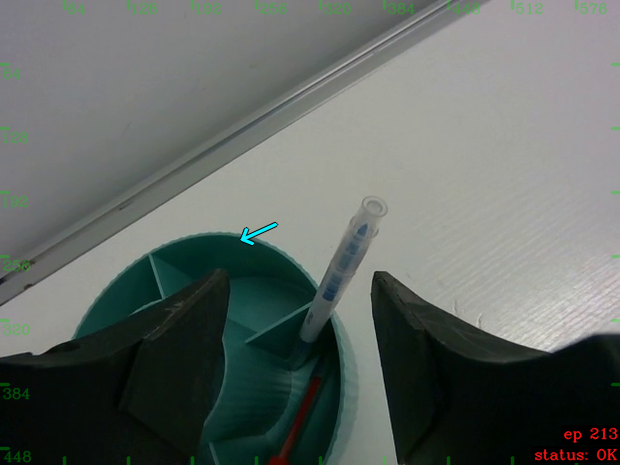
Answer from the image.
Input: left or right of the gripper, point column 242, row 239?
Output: Left.
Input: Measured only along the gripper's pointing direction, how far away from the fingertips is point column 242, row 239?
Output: Around 4.4 cm.
